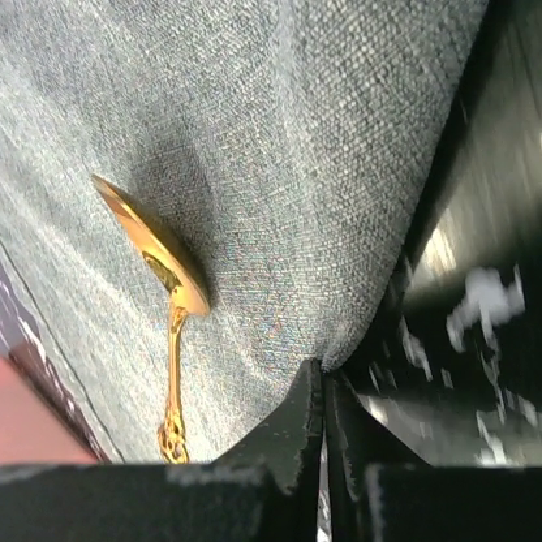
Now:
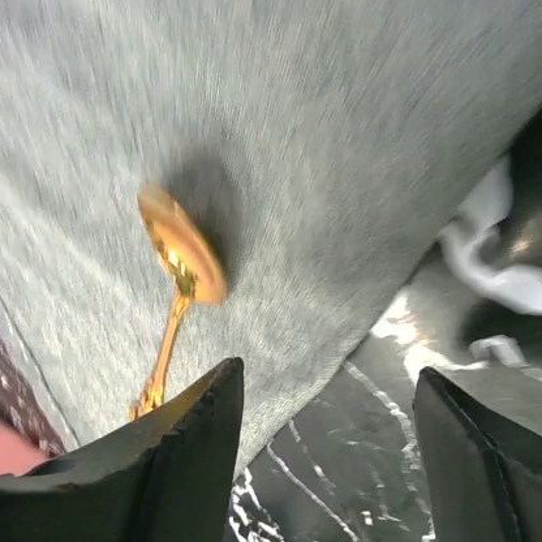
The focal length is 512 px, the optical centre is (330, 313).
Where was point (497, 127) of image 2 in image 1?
out of view
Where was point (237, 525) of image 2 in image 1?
out of view
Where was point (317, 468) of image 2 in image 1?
out of view
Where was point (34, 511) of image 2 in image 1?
on the gripper
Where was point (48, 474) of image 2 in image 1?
on the gripper
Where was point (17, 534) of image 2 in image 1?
on the gripper
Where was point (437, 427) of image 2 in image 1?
on the gripper
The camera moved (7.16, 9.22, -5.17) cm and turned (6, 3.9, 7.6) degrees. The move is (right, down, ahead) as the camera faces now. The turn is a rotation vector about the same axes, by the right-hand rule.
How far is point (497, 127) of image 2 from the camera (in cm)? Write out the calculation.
Match in image 1: out of view, so can't triangulate
Depth ≈ 11.9 cm
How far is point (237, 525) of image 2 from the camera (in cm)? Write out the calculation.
Match in image 1: out of view, so can't triangulate
Depth ≈ 30.3 cm
